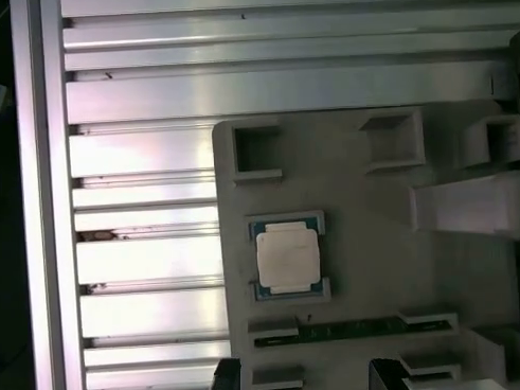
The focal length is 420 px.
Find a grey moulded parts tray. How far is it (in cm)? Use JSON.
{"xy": [337, 286], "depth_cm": 30.8}
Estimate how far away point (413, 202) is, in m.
0.307
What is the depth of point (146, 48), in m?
0.311
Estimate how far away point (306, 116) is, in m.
0.307
